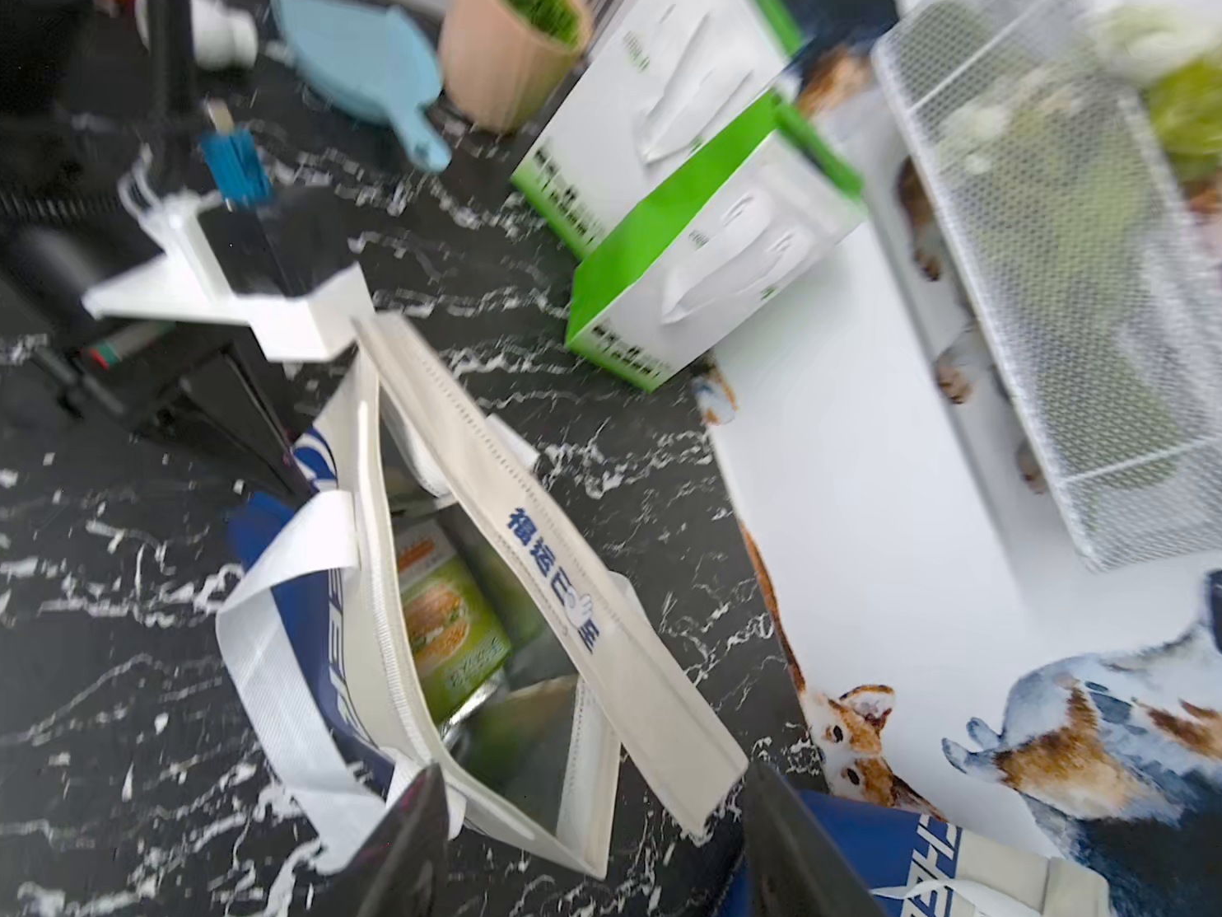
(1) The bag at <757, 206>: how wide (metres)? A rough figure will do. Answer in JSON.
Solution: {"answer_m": 0.14}
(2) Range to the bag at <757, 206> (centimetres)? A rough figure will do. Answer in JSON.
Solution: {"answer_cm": 42}
